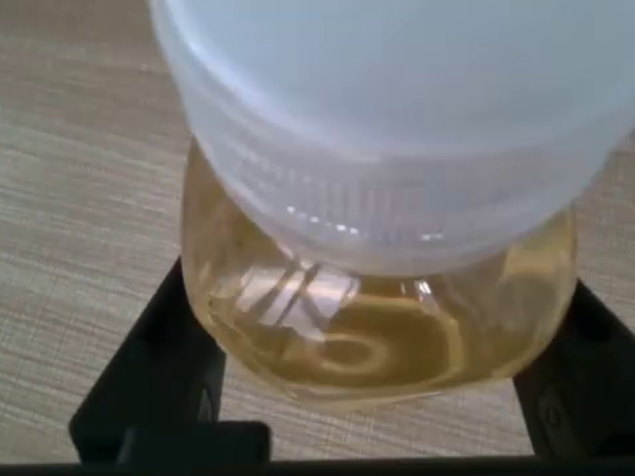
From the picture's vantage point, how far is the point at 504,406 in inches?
7.46

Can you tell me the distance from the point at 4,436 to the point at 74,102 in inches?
7.18

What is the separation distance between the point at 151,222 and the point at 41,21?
6.69 inches

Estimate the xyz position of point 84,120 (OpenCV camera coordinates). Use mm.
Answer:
(-136, -68, 251)

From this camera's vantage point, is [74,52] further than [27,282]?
Yes

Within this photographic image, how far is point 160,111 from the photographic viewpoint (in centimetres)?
24.9

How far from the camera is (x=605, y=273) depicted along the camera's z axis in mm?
203

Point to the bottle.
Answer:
(379,304)

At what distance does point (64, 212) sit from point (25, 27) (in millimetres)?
142

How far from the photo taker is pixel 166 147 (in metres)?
0.241

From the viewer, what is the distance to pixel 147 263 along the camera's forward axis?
0.724 feet

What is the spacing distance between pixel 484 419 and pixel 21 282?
0.236 meters

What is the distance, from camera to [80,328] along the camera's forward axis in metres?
0.213

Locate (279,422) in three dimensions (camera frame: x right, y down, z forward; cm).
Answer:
(-1.7, 8.3, 19.3)

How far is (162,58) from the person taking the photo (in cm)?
26.1

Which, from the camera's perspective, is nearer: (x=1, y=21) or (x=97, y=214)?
(x=97, y=214)

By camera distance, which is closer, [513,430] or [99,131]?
[513,430]

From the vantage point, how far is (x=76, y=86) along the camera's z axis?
10.24 inches
